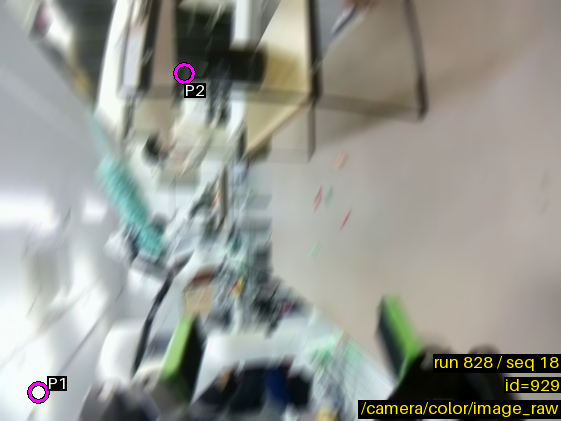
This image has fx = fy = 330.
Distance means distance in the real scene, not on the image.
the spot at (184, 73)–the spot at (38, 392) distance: 502 centimetres
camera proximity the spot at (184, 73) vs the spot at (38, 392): the spot at (38, 392)
